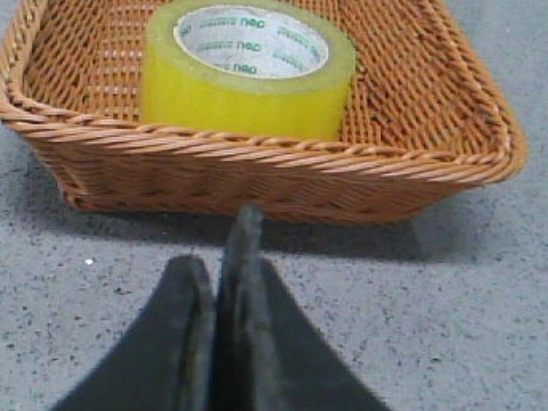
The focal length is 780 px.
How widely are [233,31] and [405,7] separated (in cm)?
12.2

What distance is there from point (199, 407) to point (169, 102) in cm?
30.2

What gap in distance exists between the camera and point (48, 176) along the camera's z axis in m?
0.388

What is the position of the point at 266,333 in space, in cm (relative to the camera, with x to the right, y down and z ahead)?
(-0.1, 1.4, 8.7)

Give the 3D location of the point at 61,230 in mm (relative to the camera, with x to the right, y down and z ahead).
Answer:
(-98, 11, 359)

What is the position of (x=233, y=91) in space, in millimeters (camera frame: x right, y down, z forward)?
(-19, -52, 355)

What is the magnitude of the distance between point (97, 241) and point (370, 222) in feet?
0.437

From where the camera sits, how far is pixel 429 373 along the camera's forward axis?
13.06 inches

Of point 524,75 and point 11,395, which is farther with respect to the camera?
point 524,75

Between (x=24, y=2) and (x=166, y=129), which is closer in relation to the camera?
(x=166, y=129)

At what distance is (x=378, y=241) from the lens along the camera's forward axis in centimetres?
39.2

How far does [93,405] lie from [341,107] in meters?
0.331

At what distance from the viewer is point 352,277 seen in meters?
0.368

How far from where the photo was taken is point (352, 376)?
0.265 feet

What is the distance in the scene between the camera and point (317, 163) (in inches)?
12.70

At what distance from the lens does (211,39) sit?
43.1 centimetres

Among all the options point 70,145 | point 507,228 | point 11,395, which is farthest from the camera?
point 507,228

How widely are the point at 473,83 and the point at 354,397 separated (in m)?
0.344

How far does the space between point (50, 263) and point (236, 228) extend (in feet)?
0.795

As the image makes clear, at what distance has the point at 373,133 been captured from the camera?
17.73 inches

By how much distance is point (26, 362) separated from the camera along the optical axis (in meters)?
0.300

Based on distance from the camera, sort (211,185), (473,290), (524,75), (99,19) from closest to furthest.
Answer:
1. (211,185)
2. (473,290)
3. (99,19)
4. (524,75)

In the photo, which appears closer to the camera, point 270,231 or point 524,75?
point 270,231
